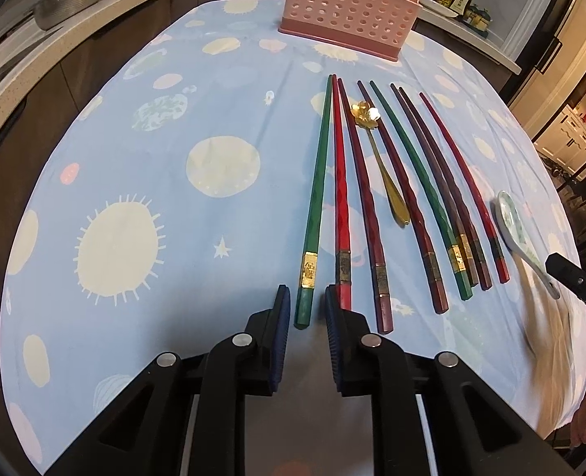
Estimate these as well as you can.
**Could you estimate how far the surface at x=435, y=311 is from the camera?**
Approx. 0.13 m.

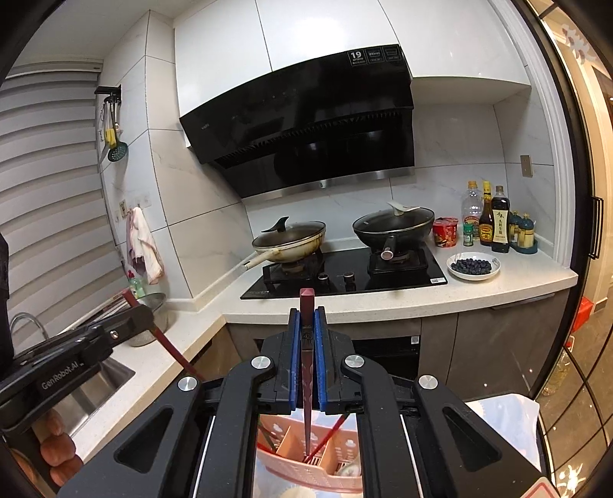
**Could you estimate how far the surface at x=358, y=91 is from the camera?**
Approx. 0.63 m.

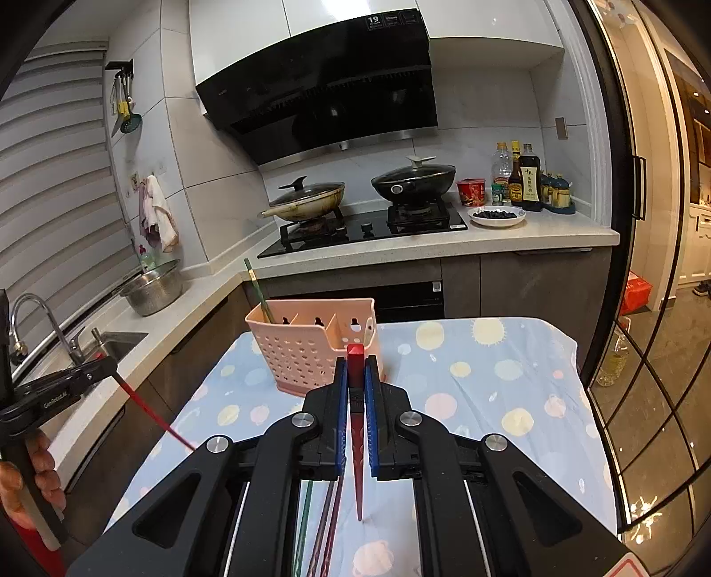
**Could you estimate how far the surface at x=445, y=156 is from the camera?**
Approx. 1.10 m.

